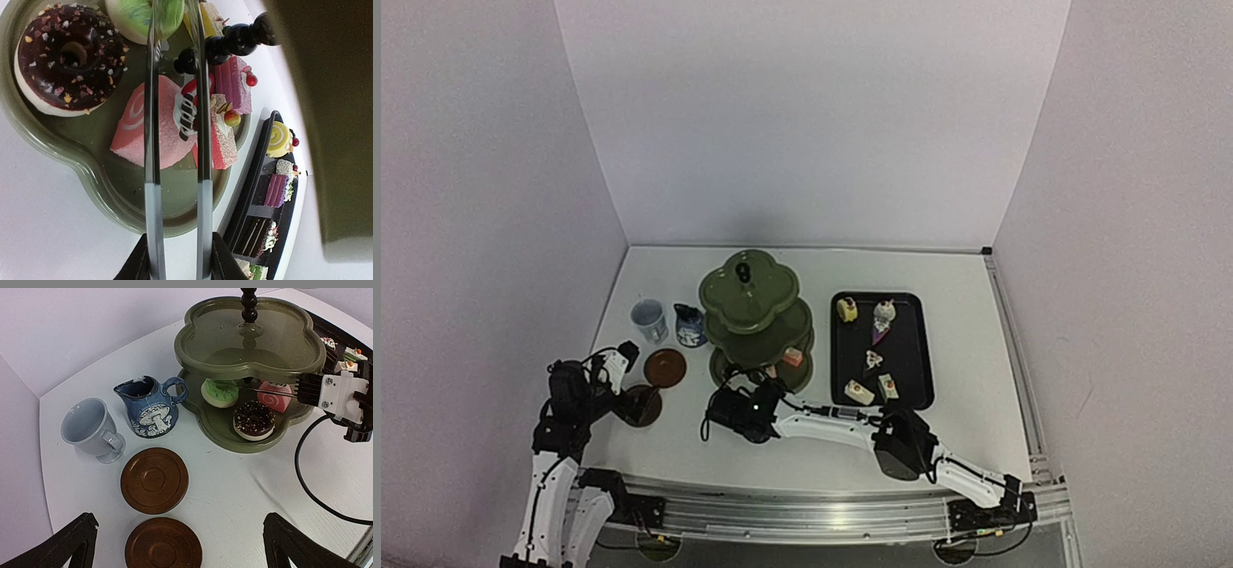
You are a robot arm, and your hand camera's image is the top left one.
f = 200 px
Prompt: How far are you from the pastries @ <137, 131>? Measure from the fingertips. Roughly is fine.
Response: about 7 cm

